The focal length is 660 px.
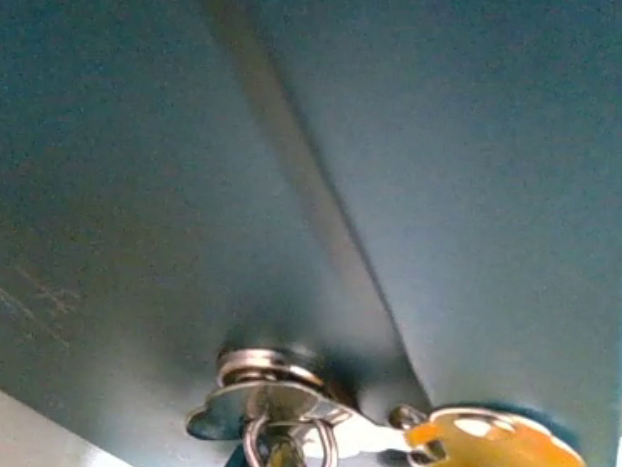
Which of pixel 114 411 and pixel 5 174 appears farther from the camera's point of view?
pixel 114 411

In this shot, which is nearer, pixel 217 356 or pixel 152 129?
pixel 152 129

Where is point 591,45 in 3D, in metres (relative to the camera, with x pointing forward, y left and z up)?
(0.036, -0.015, 0.010)

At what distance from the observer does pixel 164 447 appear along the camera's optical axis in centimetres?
9.2

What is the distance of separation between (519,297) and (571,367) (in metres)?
0.01

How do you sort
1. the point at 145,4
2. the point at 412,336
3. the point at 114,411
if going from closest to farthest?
the point at 145,4 < the point at 412,336 < the point at 114,411

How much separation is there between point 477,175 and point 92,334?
0.04m

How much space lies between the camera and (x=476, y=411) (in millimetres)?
64

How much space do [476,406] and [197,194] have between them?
3.5 cm

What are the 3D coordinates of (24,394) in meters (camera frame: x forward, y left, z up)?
(0.081, 0.037, -0.021)

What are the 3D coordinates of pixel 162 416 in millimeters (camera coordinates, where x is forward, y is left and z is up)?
(82, 19, -24)

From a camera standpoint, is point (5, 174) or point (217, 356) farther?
point (217, 356)

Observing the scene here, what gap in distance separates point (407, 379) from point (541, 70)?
3.6cm

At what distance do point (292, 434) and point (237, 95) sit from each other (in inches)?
1.85

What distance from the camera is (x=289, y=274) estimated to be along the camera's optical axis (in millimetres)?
55

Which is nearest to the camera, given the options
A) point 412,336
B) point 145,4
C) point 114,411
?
point 145,4

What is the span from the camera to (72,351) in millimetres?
71

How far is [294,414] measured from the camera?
72 mm

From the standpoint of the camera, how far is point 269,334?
64 mm

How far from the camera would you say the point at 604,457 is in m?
0.07

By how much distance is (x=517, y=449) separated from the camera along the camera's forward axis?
65 millimetres

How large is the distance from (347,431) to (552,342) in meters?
0.03

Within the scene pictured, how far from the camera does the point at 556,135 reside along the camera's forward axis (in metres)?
0.04
